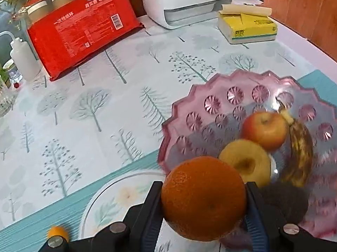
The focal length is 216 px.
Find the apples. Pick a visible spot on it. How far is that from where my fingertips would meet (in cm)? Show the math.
Where the fingertips would meet: pixel (200, 189), depth ≈ 13.1 cm
Apples: pixel (264, 129), depth ≈ 28.0 cm
Ahead = object depth - fingertip depth = 28.0 - 13.1 = 14.9 cm
Right of the fingertips ≈ 8.5 cm
Down from the fingertips ≈ -4.0 cm
Total distance = √(ahead² + right² + down²) = √(14.9² + 8.5² + (-4.0)²) = 17.6 cm
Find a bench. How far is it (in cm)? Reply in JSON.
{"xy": [62, 112], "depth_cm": 38.0}
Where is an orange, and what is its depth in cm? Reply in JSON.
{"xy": [203, 199], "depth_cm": 9.4}
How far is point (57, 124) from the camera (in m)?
0.363
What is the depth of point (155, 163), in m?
0.319
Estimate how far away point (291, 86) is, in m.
0.327
